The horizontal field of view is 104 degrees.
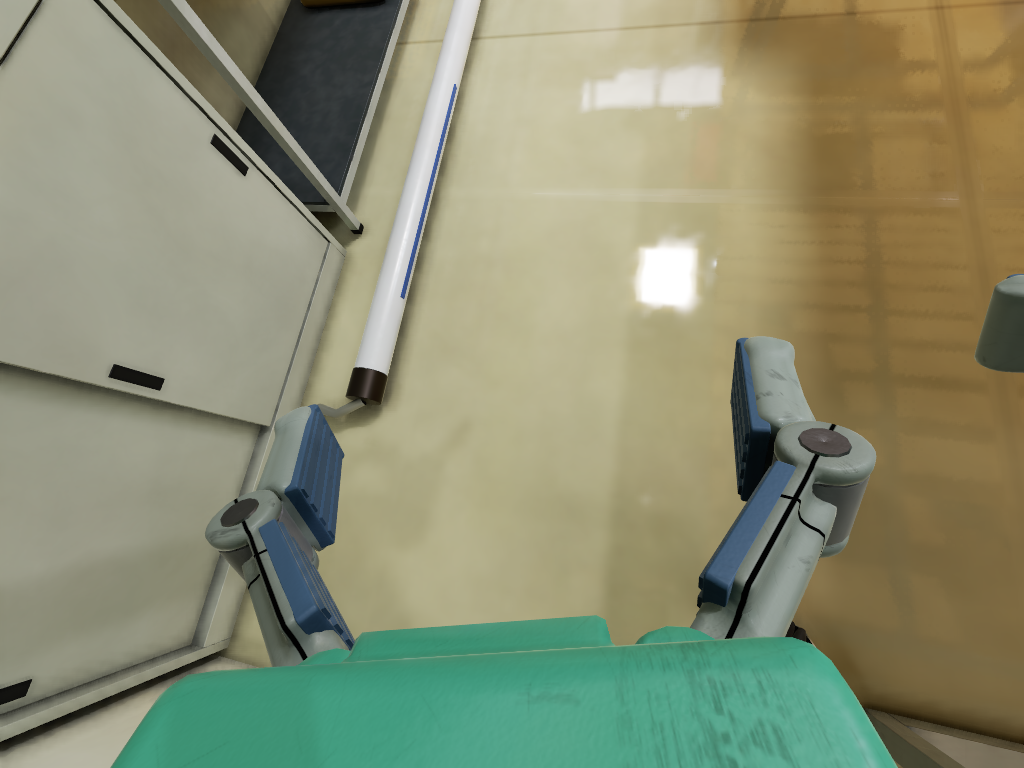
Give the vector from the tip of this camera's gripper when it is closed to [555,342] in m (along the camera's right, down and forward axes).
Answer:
(0.103, -0.106, 0.833)

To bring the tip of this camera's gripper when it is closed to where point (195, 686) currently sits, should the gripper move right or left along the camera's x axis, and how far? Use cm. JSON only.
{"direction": "left", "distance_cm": 3.7}

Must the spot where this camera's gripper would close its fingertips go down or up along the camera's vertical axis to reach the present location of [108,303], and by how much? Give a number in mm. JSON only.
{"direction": "up", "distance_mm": 128}

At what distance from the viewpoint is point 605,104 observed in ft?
3.734

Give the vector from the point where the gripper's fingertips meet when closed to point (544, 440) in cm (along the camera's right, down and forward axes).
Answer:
(7.1, 12.2, 77.2)

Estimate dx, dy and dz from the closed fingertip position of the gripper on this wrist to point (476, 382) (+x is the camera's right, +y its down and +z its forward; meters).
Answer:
(-0.088, -0.010, 0.837)

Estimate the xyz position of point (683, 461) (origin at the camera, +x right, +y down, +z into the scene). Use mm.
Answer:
(361, 163, 839)

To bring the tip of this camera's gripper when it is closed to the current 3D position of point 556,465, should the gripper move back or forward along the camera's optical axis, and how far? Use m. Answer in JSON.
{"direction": "forward", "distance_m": 0.752}

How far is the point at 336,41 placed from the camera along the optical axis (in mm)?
1207

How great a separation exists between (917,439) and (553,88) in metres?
1.263

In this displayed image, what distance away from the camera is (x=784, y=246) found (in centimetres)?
93.5

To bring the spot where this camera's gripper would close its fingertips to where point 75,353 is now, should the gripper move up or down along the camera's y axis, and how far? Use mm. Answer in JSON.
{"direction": "up", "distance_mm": 50}

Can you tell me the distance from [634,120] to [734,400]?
1.270 meters

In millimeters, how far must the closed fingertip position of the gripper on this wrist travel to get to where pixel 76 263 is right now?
777

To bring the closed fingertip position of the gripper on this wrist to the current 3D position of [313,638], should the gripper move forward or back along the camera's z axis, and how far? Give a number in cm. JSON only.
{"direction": "back", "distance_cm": 6.0}

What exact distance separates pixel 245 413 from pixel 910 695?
1.355 metres

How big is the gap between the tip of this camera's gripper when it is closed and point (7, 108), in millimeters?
790

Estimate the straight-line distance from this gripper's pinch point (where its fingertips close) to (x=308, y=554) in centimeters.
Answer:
7.0

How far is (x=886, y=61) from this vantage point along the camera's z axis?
103.0 centimetres

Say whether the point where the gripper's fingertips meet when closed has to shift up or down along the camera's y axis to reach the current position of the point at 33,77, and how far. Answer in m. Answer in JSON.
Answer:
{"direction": "up", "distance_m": 0.393}
